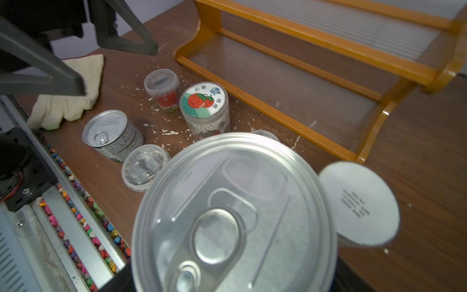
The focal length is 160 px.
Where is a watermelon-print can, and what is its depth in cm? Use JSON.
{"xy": [205, 97], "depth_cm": 27.8}
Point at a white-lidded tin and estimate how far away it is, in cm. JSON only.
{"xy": [111, 134], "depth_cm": 27.8}
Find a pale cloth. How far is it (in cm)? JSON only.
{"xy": [54, 107], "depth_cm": 37.6}
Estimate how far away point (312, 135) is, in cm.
31.3
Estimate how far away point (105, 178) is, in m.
0.303
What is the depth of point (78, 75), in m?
0.119
